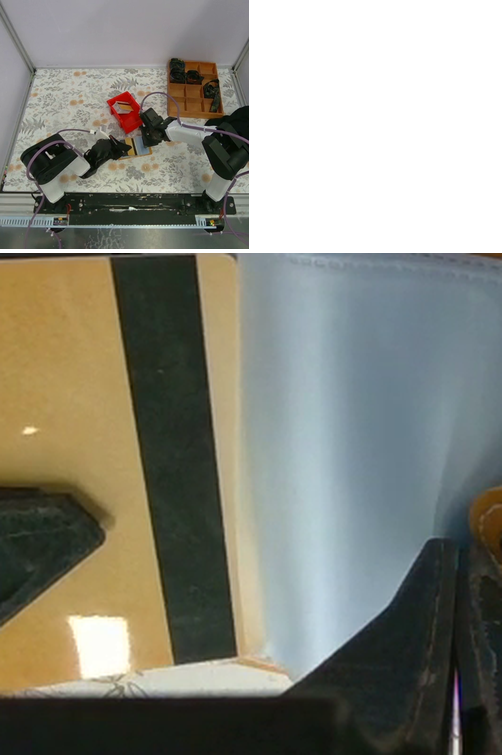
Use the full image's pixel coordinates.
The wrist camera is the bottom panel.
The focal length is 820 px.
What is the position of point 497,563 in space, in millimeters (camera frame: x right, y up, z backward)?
(40, -10, -129)

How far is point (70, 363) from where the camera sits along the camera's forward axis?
0.140 metres

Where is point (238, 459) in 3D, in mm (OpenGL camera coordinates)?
(-1, 8, -151)

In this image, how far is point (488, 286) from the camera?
0.119 metres

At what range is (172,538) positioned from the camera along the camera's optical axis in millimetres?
159

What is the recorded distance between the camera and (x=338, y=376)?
135mm

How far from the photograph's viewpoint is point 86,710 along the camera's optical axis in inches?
1.46

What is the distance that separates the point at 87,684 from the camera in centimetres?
20.2

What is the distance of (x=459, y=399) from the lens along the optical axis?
0.129 m

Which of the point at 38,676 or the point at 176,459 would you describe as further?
the point at 38,676

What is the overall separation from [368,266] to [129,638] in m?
0.086

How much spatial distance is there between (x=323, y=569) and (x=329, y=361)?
0.135 feet

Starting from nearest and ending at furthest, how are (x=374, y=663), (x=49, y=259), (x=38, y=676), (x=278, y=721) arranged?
(x=278, y=721)
(x=374, y=663)
(x=49, y=259)
(x=38, y=676)

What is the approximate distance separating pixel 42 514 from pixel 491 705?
0.310 ft

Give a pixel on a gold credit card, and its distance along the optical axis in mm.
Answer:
(16, 417), 145 mm

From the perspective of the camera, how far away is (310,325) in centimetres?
13.3

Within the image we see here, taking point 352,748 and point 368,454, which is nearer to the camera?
point 352,748
